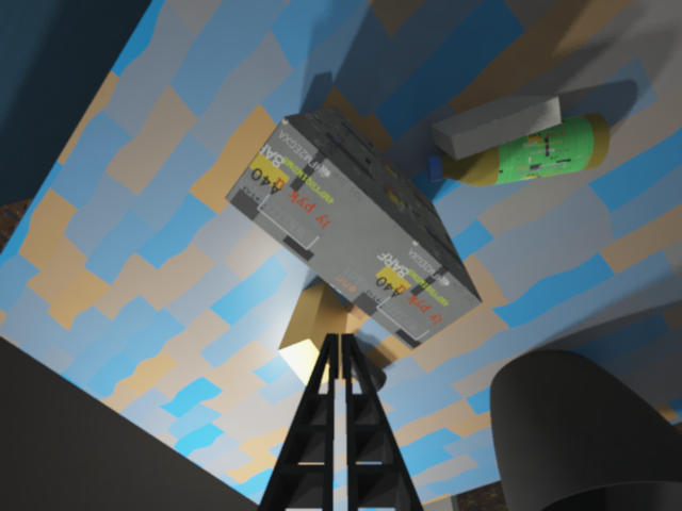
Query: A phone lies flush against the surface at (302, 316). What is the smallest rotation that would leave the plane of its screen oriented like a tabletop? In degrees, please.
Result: 90
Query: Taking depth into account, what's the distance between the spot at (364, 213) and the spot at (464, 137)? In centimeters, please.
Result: 14.1
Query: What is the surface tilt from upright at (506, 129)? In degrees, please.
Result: 90
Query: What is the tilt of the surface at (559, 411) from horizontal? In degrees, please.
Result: 85
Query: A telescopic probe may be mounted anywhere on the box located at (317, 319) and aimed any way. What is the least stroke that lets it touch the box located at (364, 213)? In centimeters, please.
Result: 13.3
